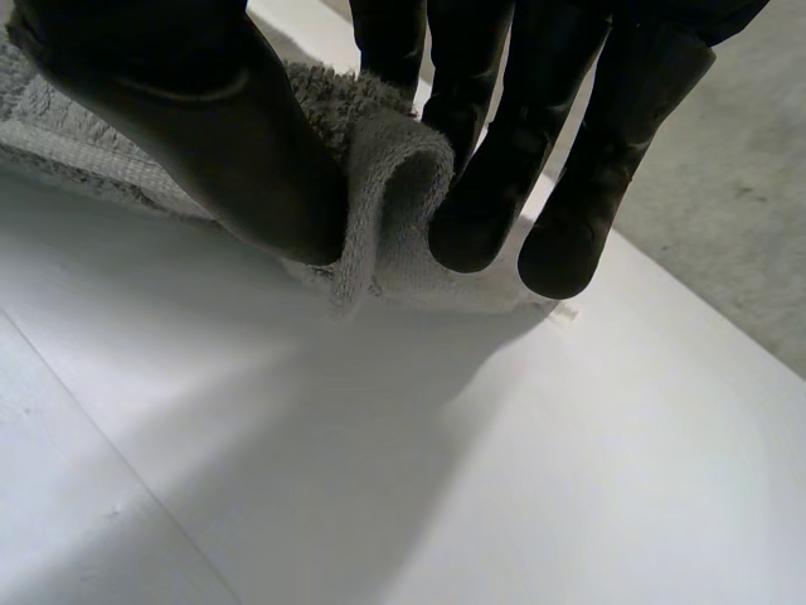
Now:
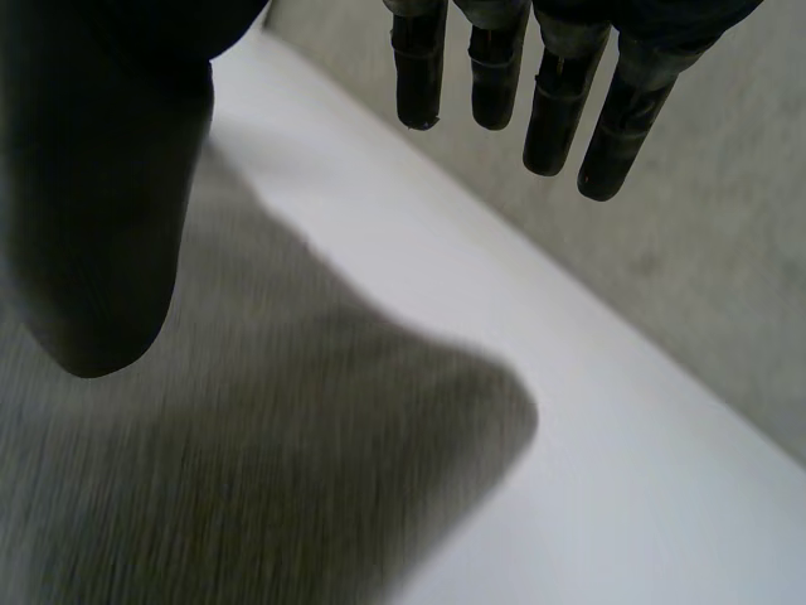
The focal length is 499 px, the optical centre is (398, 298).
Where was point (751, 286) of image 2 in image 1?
[670, 119]
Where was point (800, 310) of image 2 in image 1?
[719, 141]
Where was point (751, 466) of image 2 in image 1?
[654, 307]
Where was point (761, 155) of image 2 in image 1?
out of view
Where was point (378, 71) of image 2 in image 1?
out of view
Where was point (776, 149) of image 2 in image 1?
out of view
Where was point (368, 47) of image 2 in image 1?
out of view
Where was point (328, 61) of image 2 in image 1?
out of view
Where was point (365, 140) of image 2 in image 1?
out of view
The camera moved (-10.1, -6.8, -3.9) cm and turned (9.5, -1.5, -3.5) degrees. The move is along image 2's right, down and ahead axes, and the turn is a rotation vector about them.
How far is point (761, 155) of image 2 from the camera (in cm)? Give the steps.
Match in image 1: out of view, so can't triangulate
Depth by eye ≈ 53.8 cm
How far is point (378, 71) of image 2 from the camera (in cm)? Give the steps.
Match in image 1: out of view, so can't triangulate
Depth by eye ≈ 79.8 cm
